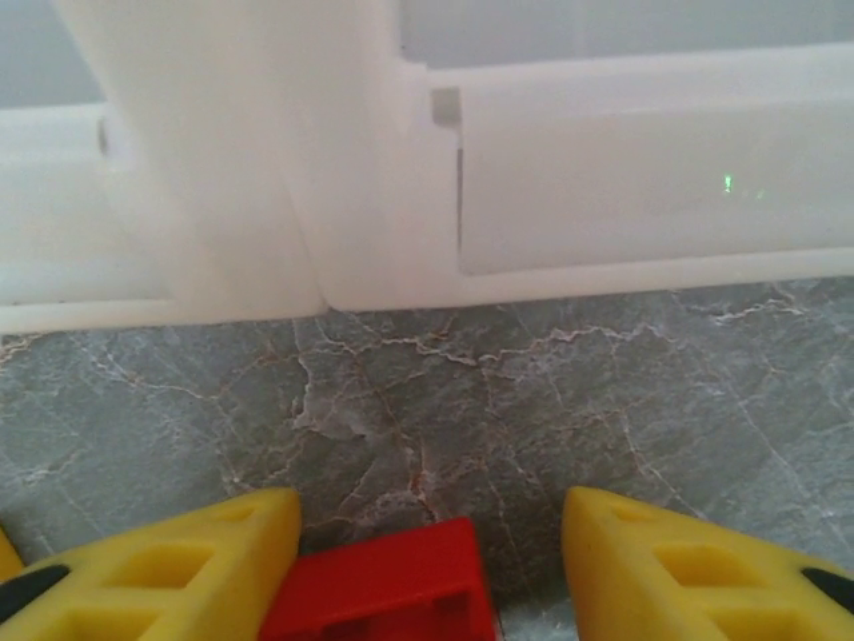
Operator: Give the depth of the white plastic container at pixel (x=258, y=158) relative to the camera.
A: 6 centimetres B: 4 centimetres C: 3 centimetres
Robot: B
